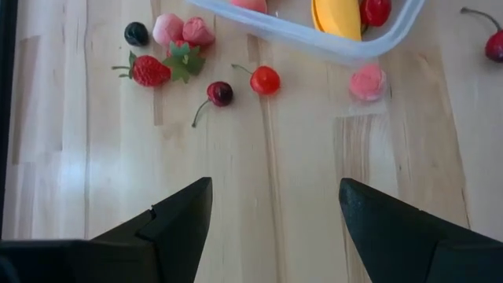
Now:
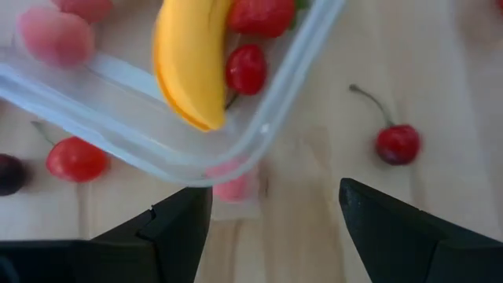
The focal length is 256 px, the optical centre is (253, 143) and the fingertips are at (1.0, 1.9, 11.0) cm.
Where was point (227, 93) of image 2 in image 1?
[360, 26]
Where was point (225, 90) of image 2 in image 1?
[361, 23]
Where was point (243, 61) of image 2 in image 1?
[373, 1]
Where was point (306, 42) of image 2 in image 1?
out of view
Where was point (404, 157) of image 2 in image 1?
out of view
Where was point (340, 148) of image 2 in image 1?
[452, 58]
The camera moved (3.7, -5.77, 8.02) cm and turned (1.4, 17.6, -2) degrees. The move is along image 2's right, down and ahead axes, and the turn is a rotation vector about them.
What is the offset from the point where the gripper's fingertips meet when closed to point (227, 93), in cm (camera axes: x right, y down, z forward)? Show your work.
Same point in image 1: (360, 26)
Lens distortion: small
With the camera's turn undone = (360, 26) rotated by (-1.4, -17.6, 2) degrees = (279, 44)
Parallax in x = 279 − 227 = 52 px
Pixels from centre = 279 − 253 = 26 px
Depth = (focal length × move right − pixels from centre × move ahead) ÷ parallax = (256 × 3.7 − 26 × 8.02) ÷ 52 = (947.2 − 208.52) ÷ 52 = 738.68 ÷ 52 = 14.2 cm
Right of the camera = (x − centre x) × depth ÷ focal length = (227 − 253) × 14.2 ÷ 256 = -1.4 cm
Down from the camera = (y − centre y) × depth ÷ focal length = (93 − 143) × 14.2 ÷ 256 = -2.8 cm
From the fingertips = (right, down, depth) − fingertips = (-1.4, -2.8, 14.2) − (1.0, 1.9, 11.0) = (-2.4, -4.7, 3.2) cm
Between the fingers? no
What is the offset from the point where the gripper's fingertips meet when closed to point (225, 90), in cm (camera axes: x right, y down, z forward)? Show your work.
Same point in image 1: (361, 23)
Lens distortion: small
With the camera's turn undone = (361, 23) rotated by (-1.4, -17.6, 2) degrees = (280, 42)
Parallax in x = 280 − 225 = 55 px
Pixels from centre = 280 − 253 = 27 px
Depth = (focal length × move right − pixels from centre × move ahead) ÷ parallax = (256 × 3.7 − 27 × 8.02) ÷ 55 = (947.2 − 216.54) ÷ 55 = 730.66 ÷ 55 = 13.3 cm
Right of the camera = (x − centre x) × depth ÷ focal length = (225 − 253) × 13.3 ÷ 256 = -1.5 cm
Down from the camera = (y − centre y) × depth ÷ focal length = (90 − 143) × 13.3 ÷ 256 = -2.8 cm
From the fingertips = (right, down, depth) − fingertips = (-1.5, -2.8, 13.3) − (1.0, 1.9, 11.0) = (-2.5, -4.7, 2.3) cm
Between the fingers? no
